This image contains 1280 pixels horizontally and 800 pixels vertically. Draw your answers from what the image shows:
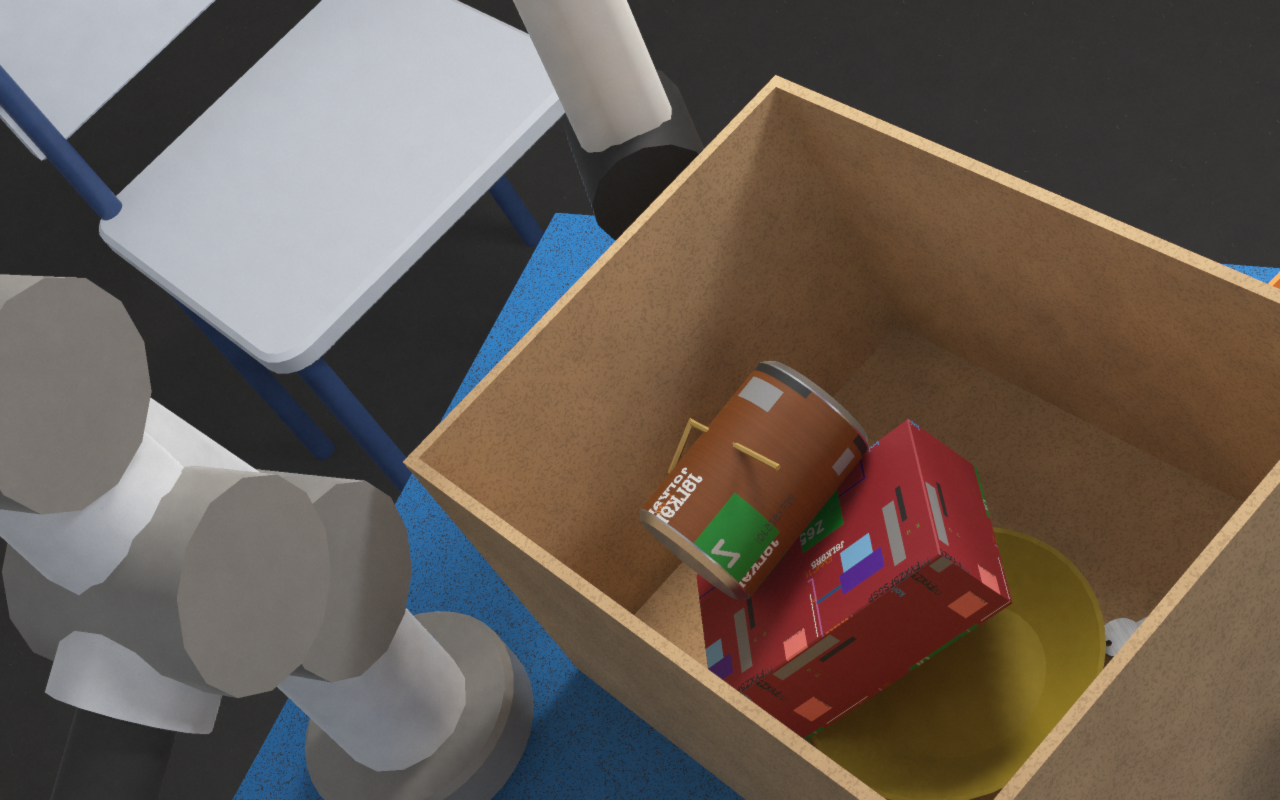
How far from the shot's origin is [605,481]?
1216 mm

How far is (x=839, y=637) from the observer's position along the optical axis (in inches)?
42.71

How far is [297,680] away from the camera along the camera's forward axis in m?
1.165

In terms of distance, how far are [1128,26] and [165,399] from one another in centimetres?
132.2

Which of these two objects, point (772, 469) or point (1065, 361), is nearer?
point (772, 469)

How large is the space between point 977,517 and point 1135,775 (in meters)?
0.220

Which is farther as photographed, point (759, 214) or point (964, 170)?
point (759, 214)

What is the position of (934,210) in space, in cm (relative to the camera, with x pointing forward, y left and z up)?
(115.0, -16.0, 10.3)

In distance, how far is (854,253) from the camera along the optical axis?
1276mm

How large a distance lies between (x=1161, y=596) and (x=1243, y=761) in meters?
0.171

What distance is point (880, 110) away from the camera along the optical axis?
259.1 cm

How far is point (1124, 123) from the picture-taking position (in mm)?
2413

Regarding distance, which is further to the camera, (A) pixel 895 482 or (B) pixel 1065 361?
(B) pixel 1065 361

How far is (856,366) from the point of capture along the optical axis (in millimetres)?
1320

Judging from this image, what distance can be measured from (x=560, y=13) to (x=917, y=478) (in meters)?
0.317

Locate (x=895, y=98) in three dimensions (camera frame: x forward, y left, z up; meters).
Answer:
(2.592, -0.312, 0.368)

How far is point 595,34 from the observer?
1.165 m
